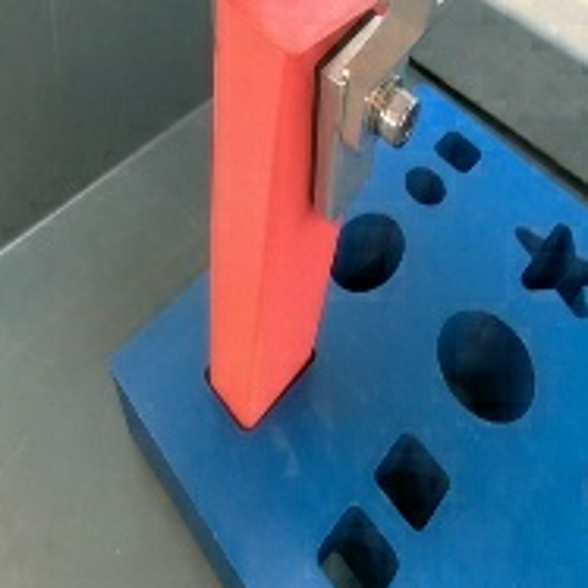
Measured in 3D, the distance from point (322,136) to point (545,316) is 16.4 cm.
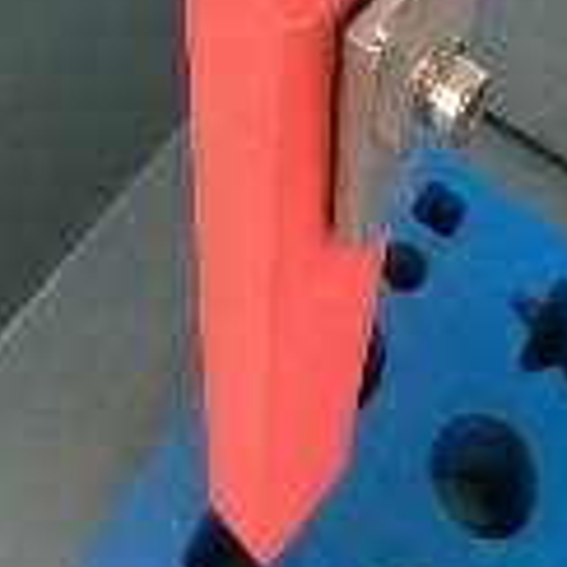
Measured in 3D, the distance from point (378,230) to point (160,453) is 18.1 cm.
